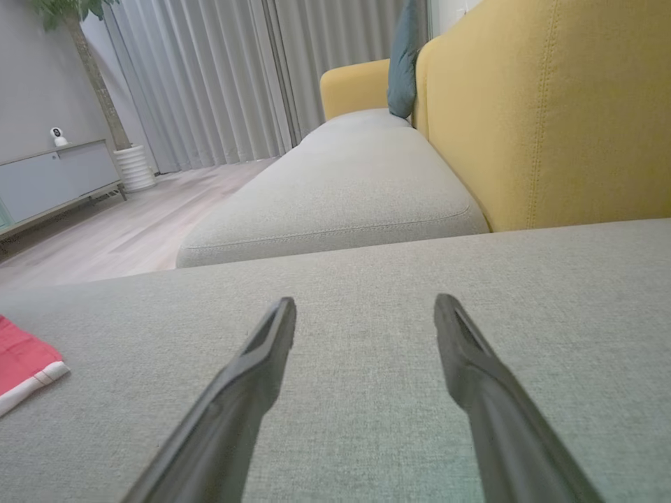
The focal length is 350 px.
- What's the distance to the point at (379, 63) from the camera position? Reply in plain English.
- That's 257 centimeters.
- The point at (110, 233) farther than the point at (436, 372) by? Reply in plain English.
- My estimate is 191 centimeters.
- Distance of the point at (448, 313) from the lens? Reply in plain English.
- It's roughly 9 centimeters from the lens.
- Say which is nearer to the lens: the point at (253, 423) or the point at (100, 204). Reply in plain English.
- Going with the point at (253, 423).
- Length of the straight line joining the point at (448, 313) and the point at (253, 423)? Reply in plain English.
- Around 5 centimeters, point to point.
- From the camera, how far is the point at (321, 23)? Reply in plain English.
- Roughly 323 centimeters from the viewpoint.
